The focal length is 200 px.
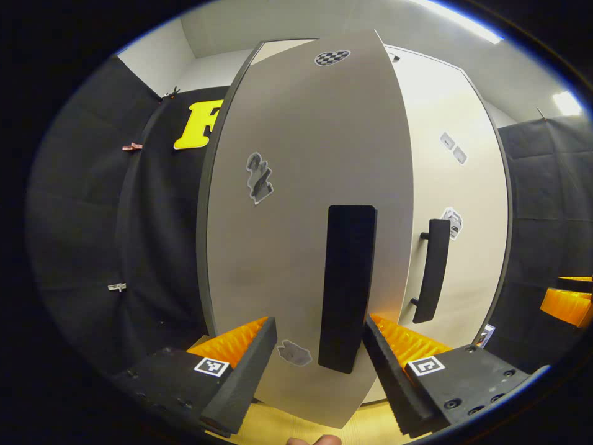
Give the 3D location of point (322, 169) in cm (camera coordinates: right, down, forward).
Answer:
(2.2, -5.2, 16.6)

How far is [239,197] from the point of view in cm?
23.2

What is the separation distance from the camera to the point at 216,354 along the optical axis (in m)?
0.083

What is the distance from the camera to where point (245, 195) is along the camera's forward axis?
0.738 ft

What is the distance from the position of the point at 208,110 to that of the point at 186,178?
0.387m

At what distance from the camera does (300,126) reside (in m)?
0.182

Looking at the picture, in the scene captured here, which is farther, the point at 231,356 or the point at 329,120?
the point at 329,120

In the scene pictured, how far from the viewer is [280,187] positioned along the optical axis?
194 mm

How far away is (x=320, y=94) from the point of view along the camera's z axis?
0.555 feet

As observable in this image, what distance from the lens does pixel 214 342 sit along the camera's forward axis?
0.315ft

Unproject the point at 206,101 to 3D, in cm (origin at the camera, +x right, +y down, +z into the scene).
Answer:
(-46.6, -67.2, 73.5)

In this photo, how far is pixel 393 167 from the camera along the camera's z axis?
128 millimetres

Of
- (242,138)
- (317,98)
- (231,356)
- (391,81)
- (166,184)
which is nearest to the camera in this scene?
(231,356)

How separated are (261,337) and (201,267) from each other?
204 millimetres

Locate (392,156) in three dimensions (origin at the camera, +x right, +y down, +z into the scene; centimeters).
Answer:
(7.0, -5.7, 12.8)

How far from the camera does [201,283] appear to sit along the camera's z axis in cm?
27.3

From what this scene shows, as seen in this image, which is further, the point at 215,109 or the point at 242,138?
the point at 215,109

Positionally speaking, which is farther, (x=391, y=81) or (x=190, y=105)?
(x=190, y=105)

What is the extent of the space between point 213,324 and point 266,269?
0.185m

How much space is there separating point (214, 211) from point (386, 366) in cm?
27.0

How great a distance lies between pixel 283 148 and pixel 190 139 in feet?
2.556

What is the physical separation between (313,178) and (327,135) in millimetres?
48

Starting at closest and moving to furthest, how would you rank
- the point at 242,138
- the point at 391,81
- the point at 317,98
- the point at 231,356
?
1. the point at 231,356
2. the point at 391,81
3. the point at 317,98
4. the point at 242,138
